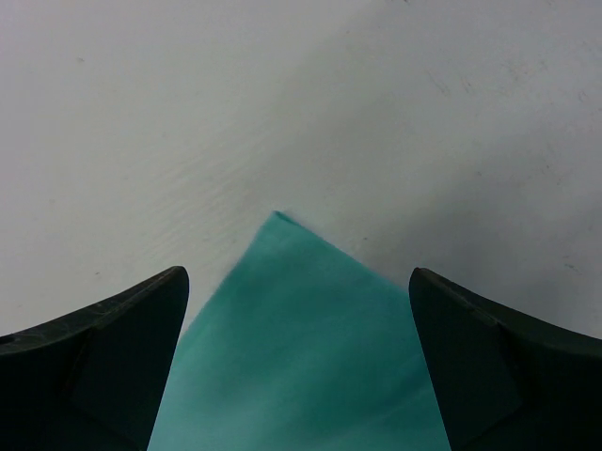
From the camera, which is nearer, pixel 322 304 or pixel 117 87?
pixel 322 304

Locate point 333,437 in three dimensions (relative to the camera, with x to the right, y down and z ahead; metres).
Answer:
(0.015, 0.095, 0.164)

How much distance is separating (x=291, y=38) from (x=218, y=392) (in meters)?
0.18

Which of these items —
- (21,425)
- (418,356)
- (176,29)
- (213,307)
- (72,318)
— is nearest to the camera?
(21,425)

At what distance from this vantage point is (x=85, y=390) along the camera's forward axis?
7.9cm

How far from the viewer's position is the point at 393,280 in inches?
6.62

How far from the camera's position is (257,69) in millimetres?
196

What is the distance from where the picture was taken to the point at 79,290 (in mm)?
199

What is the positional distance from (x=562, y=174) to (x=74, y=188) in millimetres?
247

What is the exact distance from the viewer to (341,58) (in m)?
0.19

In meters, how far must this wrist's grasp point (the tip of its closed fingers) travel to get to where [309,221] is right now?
0.04

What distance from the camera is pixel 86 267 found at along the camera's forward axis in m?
0.20

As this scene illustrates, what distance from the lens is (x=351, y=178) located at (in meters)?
0.18

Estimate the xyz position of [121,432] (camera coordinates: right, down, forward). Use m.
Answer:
(-0.046, 0.054, 0.095)

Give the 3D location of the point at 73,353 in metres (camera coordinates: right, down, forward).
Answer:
(-0.046, 0.027, 0.075)

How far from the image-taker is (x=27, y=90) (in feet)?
0.74

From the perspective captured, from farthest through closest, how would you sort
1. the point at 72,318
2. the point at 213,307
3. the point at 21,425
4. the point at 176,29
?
the point at 176,29 → the point at 213,307 → the point at 72,318 → the point at 21,425

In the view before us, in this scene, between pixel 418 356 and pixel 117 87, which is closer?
pixel 418 356

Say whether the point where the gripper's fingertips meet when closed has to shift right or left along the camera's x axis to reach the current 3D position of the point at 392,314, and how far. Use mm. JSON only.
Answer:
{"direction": "right", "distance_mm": 45}

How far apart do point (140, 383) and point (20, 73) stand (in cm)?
22.5

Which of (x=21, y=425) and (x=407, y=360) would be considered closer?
(x=21, y=425)

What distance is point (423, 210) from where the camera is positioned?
0.17 meters

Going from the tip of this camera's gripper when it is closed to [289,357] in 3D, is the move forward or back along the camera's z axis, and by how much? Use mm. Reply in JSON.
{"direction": "forward", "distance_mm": 23}

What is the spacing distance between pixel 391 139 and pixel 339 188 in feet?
0.11

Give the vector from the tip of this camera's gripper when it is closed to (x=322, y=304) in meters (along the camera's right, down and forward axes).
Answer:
(0.014, 0.019, 0.024)

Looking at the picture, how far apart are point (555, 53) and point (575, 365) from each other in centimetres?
16.5

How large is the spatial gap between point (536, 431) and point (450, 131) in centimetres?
13.4
